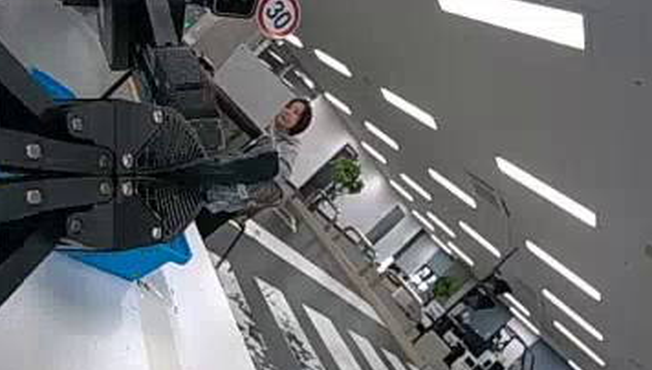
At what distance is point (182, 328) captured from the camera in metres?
0.535

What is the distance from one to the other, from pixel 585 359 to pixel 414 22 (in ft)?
26.607

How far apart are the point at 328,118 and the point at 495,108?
14.572 ft

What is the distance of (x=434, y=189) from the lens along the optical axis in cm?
764.2

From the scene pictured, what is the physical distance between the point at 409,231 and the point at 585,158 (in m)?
4.810

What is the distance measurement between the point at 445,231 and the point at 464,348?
239.5cm

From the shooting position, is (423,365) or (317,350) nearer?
(317,350)

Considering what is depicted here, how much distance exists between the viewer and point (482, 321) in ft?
27.243

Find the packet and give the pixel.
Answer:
[248, 167]

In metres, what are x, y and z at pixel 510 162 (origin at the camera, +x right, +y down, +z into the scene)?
(2.059, -0.258, 4.406)

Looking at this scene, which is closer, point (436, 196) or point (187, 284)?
point (187, 284)

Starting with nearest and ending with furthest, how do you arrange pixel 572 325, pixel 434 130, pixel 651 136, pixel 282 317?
pixel 651 136 → pixel 282 317 → pixel 434 130 → pixel 572 325

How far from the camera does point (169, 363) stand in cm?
46.3

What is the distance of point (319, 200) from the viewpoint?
783.1 centimetres

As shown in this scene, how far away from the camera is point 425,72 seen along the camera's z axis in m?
4.408

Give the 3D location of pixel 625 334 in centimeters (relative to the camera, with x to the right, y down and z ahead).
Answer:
(444.2, 221.6, 587.2)

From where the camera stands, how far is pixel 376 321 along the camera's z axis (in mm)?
6213

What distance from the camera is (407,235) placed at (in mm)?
7908
